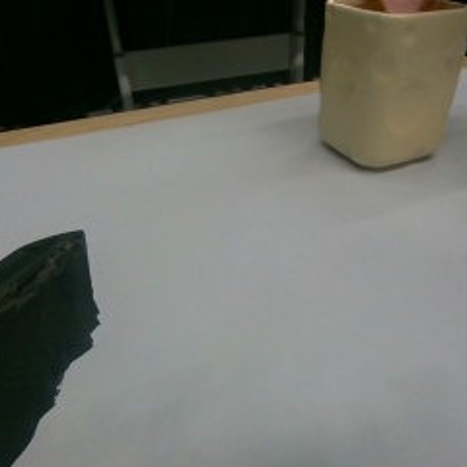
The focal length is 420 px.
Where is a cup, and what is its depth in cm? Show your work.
Pixel: (394, 82)
Edges: (322, 79), (456, 87)
Span in pixels = sqrt((456 - 322)^2 + (87 - 79)^2) = 134 px
Actual span ≈ 9.8 cm
Distance from the camera = focal length * actual span / span in pixels = 420 * 9.8 / 134 = 30.7 cm
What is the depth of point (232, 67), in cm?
178.1
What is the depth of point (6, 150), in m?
0.371
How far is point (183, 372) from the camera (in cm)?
18.6
